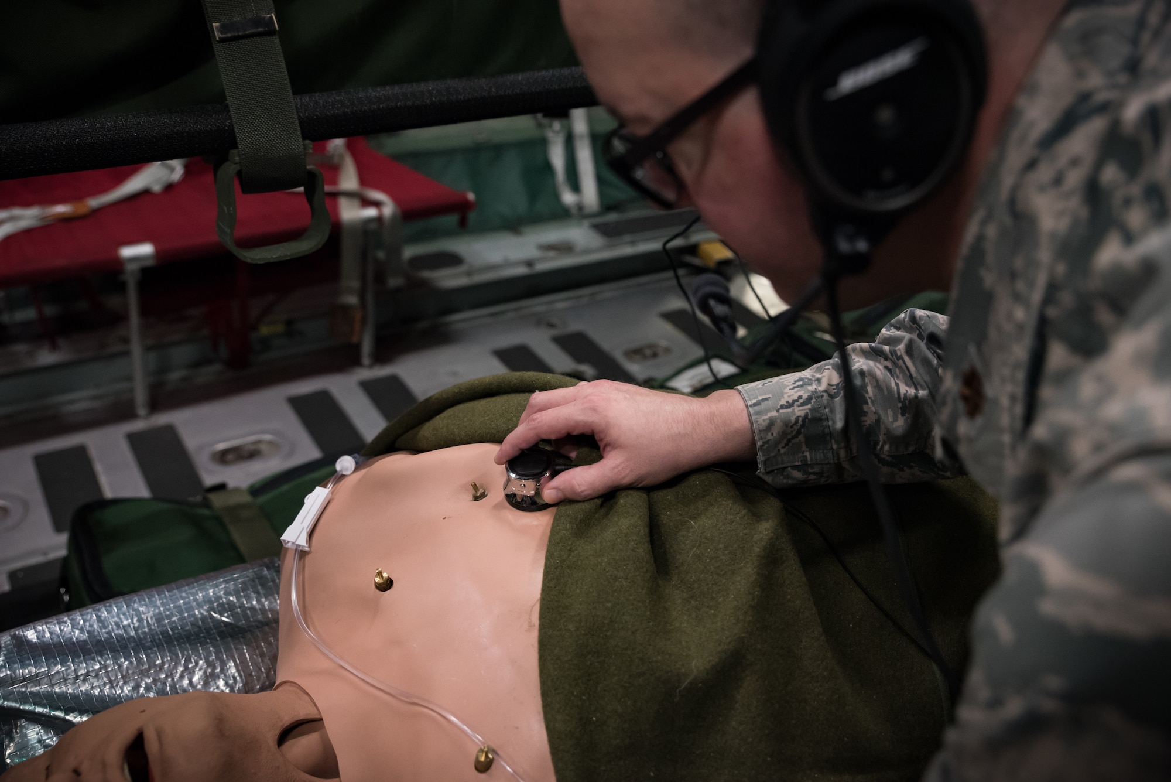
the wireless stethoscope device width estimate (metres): 0.050
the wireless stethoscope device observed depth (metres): 0.964
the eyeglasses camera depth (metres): 0.752
